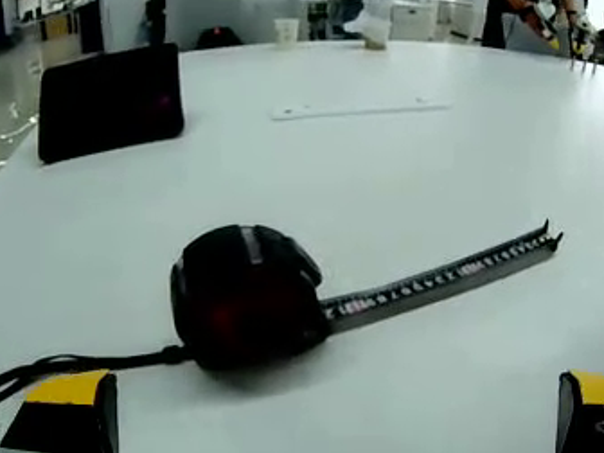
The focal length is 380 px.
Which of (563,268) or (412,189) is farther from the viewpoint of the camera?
(412,189)

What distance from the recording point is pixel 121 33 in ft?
12.505

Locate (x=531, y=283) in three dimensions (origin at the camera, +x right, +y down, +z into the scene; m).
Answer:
(0.193, 0.051, 0.279)

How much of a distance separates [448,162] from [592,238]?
0.670 feet

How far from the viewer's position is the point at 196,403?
0.213 meters

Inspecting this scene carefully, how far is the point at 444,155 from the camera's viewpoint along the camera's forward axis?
1.523ft

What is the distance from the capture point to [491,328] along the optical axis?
248 millimetres

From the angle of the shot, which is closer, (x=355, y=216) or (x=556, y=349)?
(x=556, y=349)

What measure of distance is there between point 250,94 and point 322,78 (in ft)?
0.575

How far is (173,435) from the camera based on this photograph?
19.6 centimetres

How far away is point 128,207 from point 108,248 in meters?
0.066

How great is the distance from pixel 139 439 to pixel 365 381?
0.148 meters

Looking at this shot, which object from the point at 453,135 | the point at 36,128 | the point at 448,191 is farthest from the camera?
the point at 36,128

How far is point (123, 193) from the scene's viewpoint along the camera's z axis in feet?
1.321

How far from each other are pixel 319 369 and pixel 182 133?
414mm

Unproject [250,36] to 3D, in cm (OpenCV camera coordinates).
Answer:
(-17.8, -59.8, 110.0)

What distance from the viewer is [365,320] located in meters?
0.257

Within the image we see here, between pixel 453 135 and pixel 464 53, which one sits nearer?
pixel 453 135

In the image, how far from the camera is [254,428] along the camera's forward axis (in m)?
0.202

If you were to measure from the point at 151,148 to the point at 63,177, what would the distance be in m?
0.134

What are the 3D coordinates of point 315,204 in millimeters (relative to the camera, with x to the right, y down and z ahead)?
(13, -22, 381)

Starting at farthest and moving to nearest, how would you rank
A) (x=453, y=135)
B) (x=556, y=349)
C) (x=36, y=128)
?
(x=36, y=128) > (x=453, y=135) > (x=556, y=349)

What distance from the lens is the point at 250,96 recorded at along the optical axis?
0.656 m
